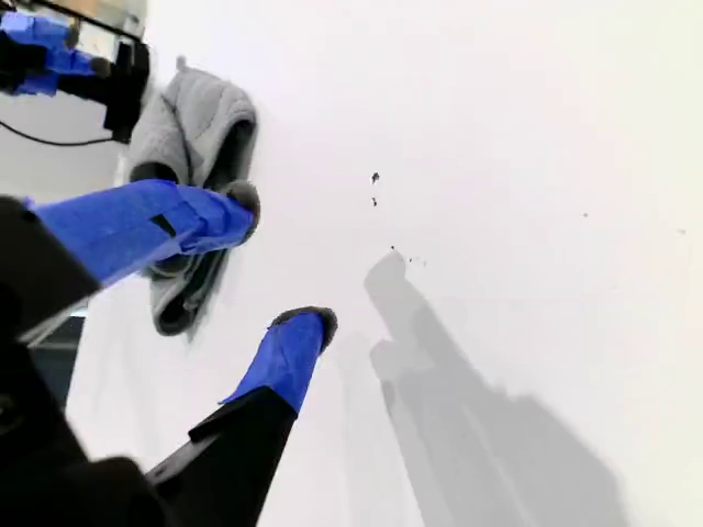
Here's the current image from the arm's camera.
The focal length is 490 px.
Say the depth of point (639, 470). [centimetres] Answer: 10.4cm.
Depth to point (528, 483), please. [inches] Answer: 4.9in.
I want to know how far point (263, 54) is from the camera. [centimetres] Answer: 31.0cm.
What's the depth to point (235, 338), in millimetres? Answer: 285mm.
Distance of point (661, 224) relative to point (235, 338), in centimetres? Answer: 22.9cm.
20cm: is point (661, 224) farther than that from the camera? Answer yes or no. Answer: No.
